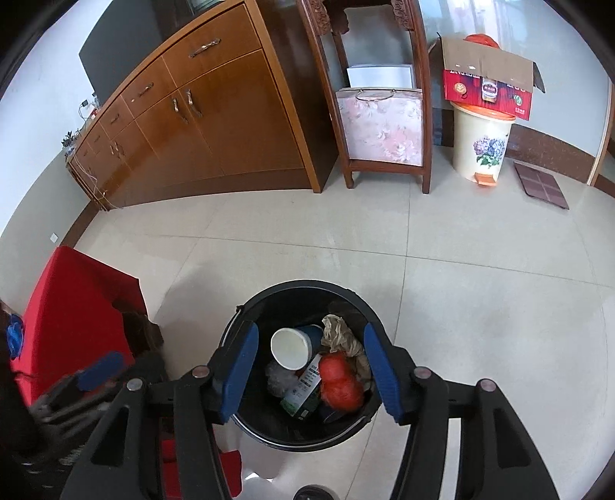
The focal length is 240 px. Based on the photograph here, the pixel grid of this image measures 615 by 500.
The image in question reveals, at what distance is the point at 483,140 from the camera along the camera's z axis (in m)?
0.547

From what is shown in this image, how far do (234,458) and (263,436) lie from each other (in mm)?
230

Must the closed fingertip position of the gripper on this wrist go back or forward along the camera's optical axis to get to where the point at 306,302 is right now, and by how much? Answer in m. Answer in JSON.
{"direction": "forward", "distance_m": 0.255}

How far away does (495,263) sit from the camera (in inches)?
20.25

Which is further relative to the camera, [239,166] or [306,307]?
[239,166]

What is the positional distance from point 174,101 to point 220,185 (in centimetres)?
46.3

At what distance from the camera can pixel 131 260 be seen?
989mm

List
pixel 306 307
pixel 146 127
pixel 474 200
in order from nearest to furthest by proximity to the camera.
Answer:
pixel 306 307
pixel 474 200
pixel 146 127

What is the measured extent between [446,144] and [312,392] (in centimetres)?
111.1

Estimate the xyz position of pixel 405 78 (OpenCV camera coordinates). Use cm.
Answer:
(31.1, -60.4, 54.0)

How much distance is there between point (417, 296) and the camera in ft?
1.764

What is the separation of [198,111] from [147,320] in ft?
2.460

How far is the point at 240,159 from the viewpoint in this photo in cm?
82.7

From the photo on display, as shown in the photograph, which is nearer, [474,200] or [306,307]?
[306,307]

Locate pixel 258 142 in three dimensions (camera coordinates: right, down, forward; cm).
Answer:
(-18.1, -42.6, 73.8)

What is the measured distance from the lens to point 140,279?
871mm

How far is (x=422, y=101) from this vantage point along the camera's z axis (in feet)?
1.562

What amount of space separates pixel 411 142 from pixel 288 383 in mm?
714

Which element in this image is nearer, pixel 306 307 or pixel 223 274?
pixel 306 307

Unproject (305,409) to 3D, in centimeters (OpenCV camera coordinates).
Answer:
(-0.9, 25.8, 36.6)

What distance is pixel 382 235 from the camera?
67.0cm

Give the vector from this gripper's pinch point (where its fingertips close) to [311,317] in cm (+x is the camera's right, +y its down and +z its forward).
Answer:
(0.2, 5.8, 28.6)

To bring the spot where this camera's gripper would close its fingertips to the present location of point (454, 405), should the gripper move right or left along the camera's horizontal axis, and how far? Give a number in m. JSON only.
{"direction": "right", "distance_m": 0.051}

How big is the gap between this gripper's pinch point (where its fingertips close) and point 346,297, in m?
0.203

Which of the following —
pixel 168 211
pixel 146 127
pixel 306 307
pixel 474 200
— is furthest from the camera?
pixel 168 211

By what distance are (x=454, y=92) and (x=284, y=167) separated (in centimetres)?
65.6

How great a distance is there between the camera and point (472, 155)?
619mm
